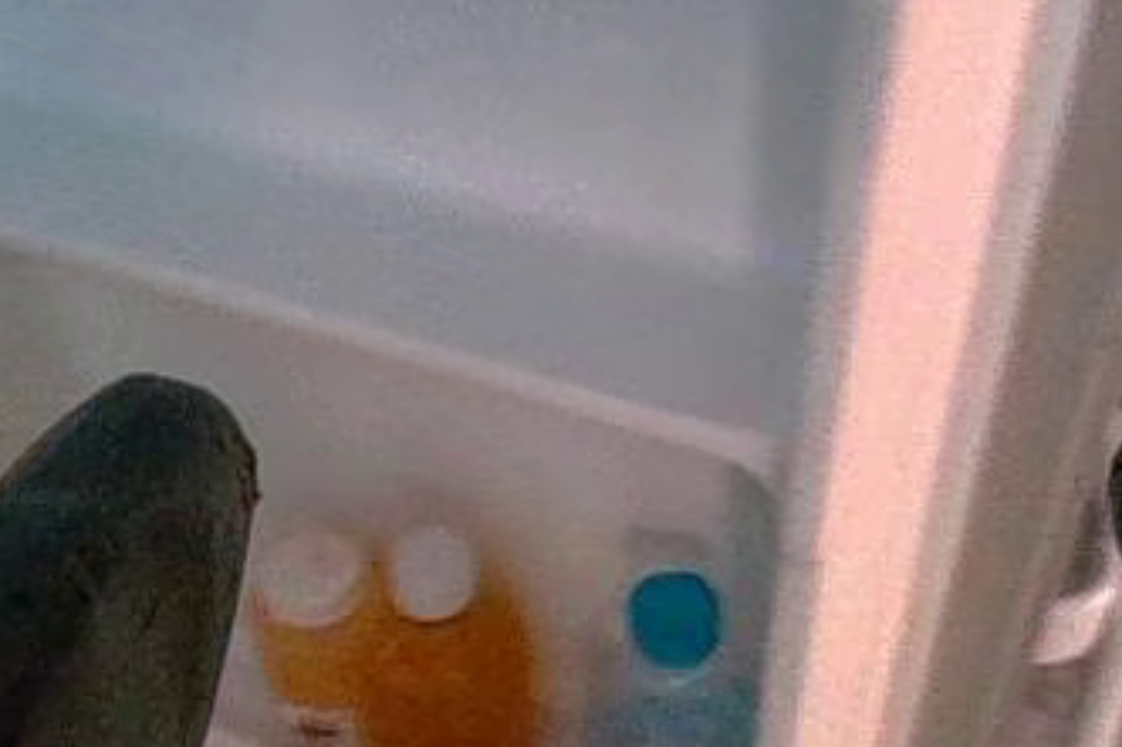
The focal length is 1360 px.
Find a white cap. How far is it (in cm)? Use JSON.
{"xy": [434, 569], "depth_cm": 47.9}
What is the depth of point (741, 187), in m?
0.354
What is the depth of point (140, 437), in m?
0.088
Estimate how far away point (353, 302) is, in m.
0.354
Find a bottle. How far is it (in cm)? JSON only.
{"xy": [674, 735], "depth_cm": 44.6}
